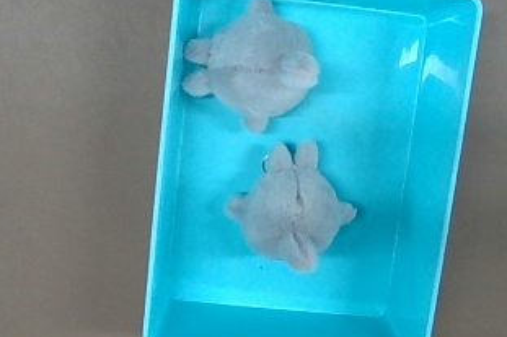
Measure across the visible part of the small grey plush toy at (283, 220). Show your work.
Physical size ~ 9.1 cm
Endpoints: (257, 252), (322, 175)
Size in the image = sqrt((322 - 257)**2 + (252 - 175)**2) = 101 px
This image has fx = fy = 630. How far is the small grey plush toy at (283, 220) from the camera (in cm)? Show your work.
Depth = focal length * physical size / size in the image = 630 * 9.1 / 101 = 56.8 cm
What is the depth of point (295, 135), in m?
0.610
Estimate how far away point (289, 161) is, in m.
0.582
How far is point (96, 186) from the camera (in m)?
0.605
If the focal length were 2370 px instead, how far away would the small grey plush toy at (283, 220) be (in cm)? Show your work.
Depth = focal length * physical size / size in the image = 2370 * 9.1 / 101 = 213.5 cm
